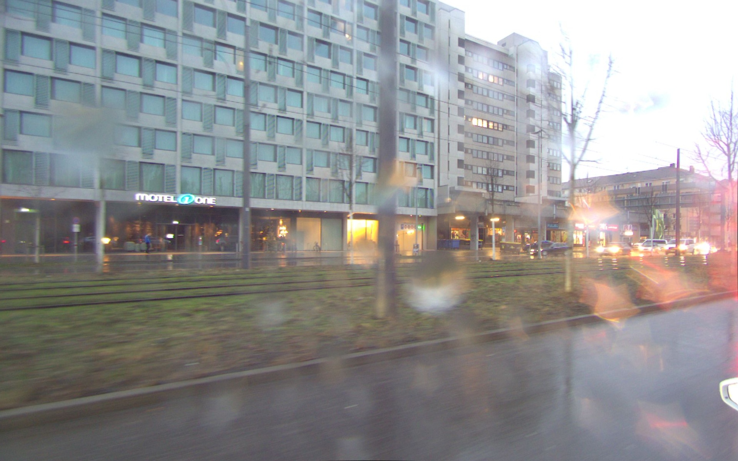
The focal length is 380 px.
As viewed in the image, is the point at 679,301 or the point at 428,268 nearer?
the point at 679,301

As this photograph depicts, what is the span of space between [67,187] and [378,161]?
33013 millimetres

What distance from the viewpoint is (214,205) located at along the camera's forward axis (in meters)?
36.5

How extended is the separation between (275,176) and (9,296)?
3120cm

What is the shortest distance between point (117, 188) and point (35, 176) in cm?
514

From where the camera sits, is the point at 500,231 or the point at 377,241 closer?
the point at 377,241

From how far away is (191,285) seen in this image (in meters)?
9.37

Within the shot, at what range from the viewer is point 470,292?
28.3 feet

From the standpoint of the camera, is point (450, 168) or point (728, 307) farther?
point (450, 168)

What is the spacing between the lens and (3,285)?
8.89 meters

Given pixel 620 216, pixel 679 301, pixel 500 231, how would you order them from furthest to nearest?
pixel 620 216 → pixel 500 231 → pixel 679 301

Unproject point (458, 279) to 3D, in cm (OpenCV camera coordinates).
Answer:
(250, 127, 1089)

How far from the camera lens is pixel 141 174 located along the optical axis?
33233 mm

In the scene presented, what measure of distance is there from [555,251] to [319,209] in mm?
34698

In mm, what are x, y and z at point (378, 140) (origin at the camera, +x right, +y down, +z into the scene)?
(100, -1426, 6059)

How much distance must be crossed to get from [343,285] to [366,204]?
3.63 metres

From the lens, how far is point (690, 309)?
7.53 meters

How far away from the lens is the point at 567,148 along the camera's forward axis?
28.7 feet

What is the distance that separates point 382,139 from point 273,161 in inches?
1308

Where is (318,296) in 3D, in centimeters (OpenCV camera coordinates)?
(-113, 127, 798)

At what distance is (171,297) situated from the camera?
749 centimetres

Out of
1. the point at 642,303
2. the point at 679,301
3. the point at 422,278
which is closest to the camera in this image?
the point at 642,303

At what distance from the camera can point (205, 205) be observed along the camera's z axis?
36112 millimetres
